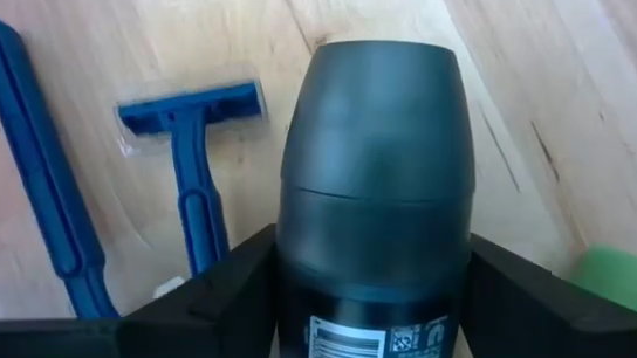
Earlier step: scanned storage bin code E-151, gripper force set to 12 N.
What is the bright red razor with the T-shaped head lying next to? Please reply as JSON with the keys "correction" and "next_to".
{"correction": "The razor is blue, not red.", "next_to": "another blue handled item on its left and a dark bottle on its right"}
In terms of distance to the camera, which is greater: pixel column 535, row 188 or the grey oval bottle at column 375, row 195? Answer in JSON.
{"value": "pixel column 535, row 188"}
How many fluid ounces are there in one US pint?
16 fluid ounces
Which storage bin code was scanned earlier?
E-151
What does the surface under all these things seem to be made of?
It looks like pale wood with a visible grain.
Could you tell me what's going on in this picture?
A dark, rounded bottle with a barcode on its label is between the black fingers of a gripper. Below it is a light wooden surface with a blue razor and another blue handled item on the left. Part of something green shows at the right edge.
